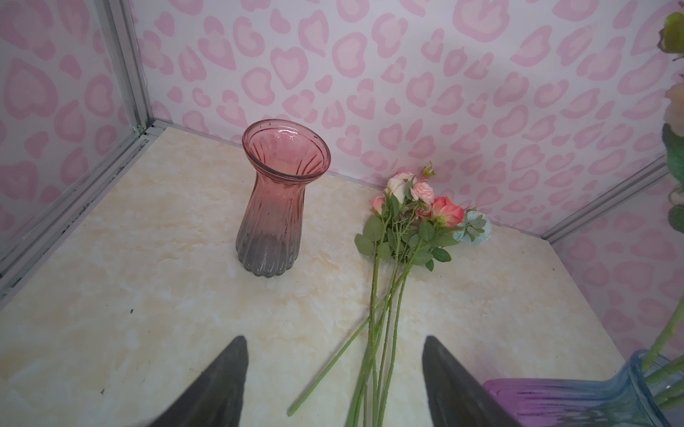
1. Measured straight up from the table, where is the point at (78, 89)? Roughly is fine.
About 3 inches
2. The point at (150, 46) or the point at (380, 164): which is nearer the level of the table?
The point at (380, 164)
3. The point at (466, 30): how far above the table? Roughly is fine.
About 13 inches
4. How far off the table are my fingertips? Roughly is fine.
About 11 inches
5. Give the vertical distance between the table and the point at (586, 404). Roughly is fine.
About 6 inches
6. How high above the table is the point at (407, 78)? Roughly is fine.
About 9 inches
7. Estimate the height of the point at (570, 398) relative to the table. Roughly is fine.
About 5 inches
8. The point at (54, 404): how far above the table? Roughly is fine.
About 0 inches
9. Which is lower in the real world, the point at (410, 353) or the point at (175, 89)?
The point at (410, 353)
